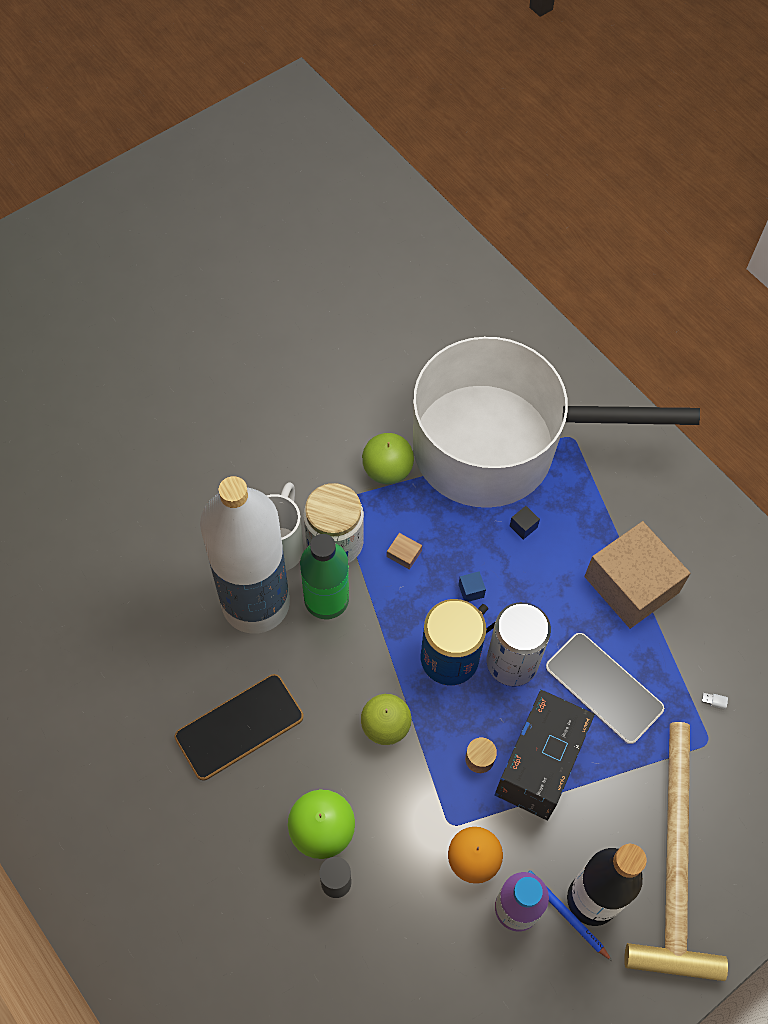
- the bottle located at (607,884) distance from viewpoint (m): 1.28
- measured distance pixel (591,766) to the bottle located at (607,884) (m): 0.24
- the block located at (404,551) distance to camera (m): 1.61
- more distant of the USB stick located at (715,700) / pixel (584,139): pixel (584,139)
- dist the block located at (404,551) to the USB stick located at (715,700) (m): 0.43
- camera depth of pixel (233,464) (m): 1.69
